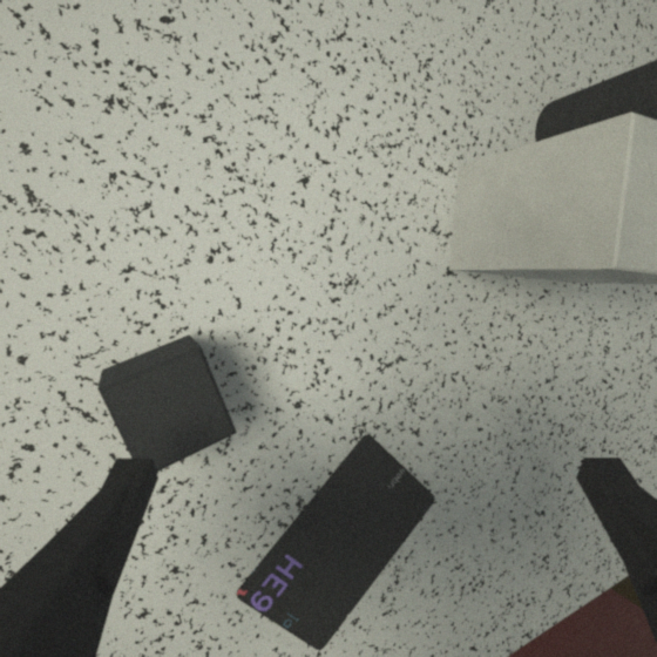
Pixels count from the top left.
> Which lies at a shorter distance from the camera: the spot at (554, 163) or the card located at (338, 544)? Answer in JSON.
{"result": "spot at (554, 163)"}
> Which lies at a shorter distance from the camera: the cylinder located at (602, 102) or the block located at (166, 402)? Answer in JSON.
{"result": "block"}
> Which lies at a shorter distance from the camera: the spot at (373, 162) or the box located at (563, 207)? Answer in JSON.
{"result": "box located at (563, 207)"}
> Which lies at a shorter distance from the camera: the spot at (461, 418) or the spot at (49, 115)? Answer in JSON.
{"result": "spot at (49, 115)"}
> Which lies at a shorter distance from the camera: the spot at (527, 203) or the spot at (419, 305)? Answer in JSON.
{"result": "spot at (527, 203)"}
